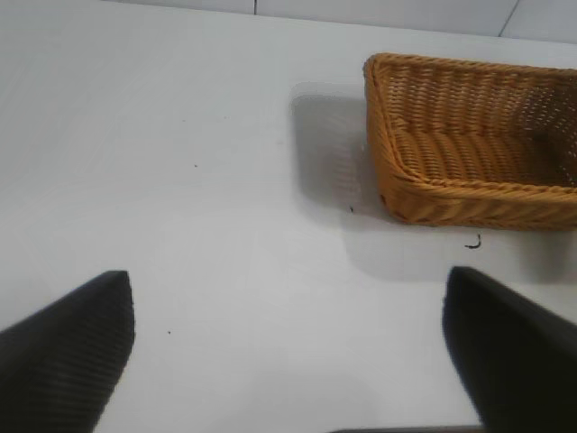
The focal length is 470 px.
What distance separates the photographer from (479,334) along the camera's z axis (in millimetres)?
106

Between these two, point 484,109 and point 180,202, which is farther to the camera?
point 484,109

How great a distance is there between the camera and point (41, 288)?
0.391 metres

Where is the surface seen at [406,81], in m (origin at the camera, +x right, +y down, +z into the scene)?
(0.122, -0.136, 0.508)

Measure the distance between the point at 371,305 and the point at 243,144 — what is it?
0.726 ft

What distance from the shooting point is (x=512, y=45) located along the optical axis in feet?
2.263

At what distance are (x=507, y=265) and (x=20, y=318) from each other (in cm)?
44.1

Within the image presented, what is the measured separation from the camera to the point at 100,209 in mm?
441

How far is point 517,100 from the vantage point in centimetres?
53.2

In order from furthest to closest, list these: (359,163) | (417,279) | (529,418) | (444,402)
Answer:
(359,163) → (417,279) → (444,402) → (529,418)

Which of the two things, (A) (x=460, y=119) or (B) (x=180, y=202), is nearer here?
(B) (x=180, y=202)

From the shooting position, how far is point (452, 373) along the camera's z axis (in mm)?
394

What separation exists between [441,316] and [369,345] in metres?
0.076

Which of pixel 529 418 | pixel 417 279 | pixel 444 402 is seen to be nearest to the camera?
pixel 529 418

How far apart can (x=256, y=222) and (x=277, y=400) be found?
16.5 cm

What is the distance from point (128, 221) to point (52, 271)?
0.076 meters

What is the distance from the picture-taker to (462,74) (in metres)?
0.504

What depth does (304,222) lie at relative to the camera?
0.462 m

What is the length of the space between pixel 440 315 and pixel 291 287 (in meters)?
0.138

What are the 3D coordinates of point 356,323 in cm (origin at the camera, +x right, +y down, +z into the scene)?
(5.5, 10.4, 40.9)

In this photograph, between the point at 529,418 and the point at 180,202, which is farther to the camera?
the point at 180,202

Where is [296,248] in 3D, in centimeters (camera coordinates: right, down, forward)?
(0.2, 4.1, 44.4)

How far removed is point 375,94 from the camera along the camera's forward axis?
0.459 meters
